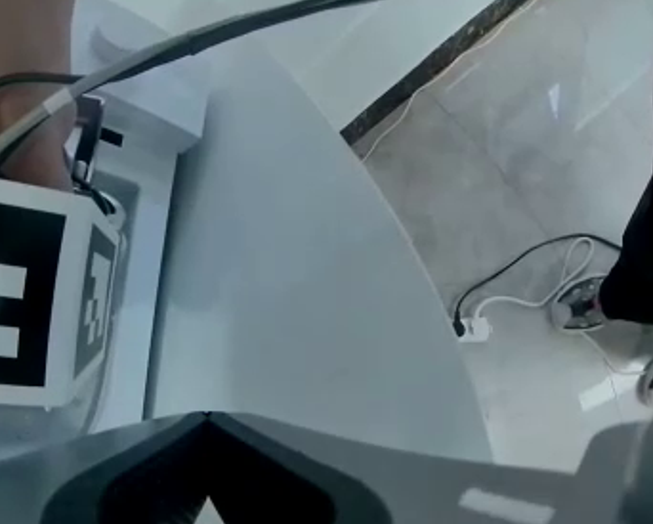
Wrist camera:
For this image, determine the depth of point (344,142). It's about 16.7 cm away.
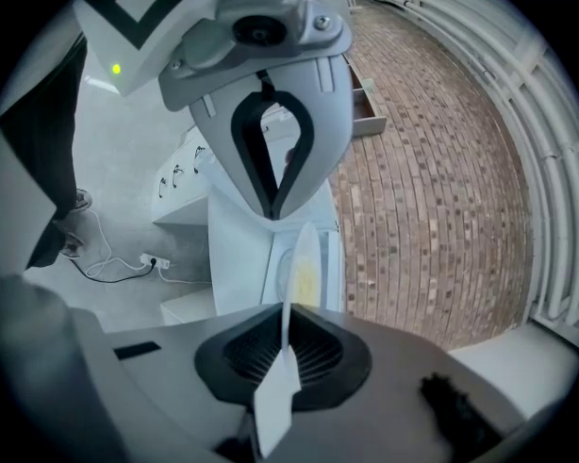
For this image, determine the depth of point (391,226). It's about 63.3 cm away.
